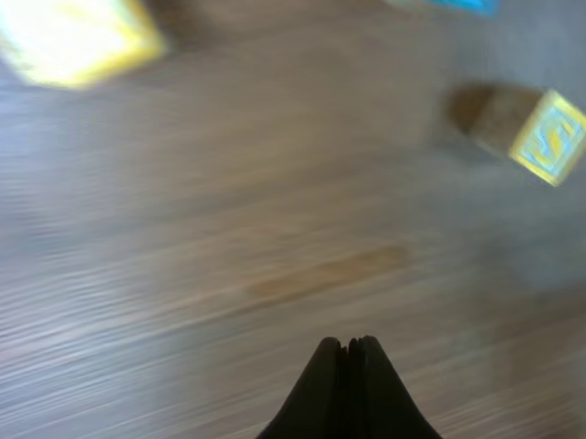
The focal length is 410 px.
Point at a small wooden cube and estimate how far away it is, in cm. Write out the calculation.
Location: (532, 128)
Opposite edges: (516, 161), (554, 91)
Apparent span = sqrt((554 - 516)^2 + (161 - 91)^2) = 80 px
Actual span ≈ 3.0 cm
Distance = focal length * actual span / apparent span = 410 * 3.0 / 80 = 15.4 cm
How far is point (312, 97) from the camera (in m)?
0.162
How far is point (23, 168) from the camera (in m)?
0.146
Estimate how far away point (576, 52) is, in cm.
18.6
